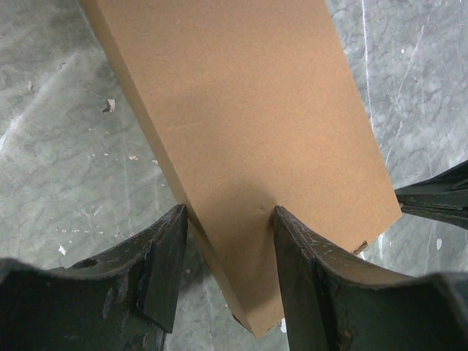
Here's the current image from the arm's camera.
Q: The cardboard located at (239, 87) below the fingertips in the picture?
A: no
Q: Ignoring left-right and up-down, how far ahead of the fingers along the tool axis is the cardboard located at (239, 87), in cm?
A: 4.8
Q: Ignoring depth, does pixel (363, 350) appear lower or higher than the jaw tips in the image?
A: lower
